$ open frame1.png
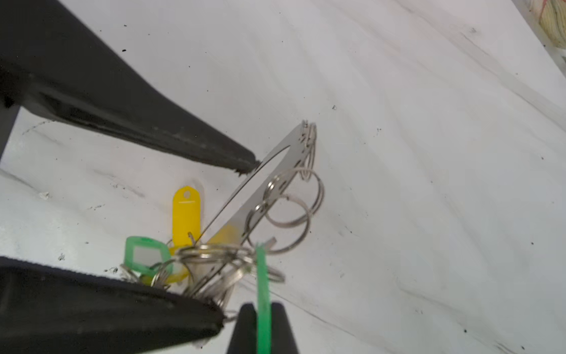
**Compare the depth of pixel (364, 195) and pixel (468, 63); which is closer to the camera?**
Pixel (364, 195).

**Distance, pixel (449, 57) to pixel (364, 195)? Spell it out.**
Seven inches.

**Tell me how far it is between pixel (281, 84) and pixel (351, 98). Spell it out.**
Three inches.

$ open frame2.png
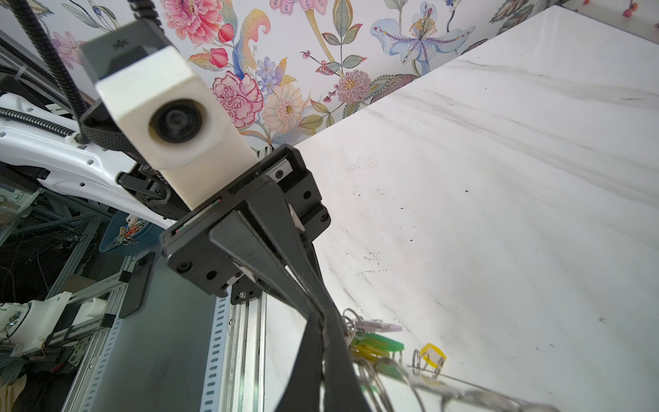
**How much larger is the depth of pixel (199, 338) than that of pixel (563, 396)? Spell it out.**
Nine inches.

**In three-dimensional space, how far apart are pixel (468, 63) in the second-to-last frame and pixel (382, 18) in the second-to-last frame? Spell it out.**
Four inches.

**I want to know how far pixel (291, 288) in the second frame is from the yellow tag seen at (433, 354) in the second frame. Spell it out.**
Eleven inches.

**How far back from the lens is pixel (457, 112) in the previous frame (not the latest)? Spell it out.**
Fifteen inches.

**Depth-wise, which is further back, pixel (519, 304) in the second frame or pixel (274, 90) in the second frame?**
Pixel (274, 90) in the second frame.

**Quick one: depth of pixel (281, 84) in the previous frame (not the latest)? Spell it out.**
Twelve inches.

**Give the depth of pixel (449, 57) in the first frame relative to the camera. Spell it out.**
Fifteen inches.

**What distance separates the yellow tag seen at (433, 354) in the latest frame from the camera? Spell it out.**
Eleven inches.

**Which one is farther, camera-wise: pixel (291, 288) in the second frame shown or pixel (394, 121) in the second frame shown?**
Pixel (394, 121) in the second frame shown.

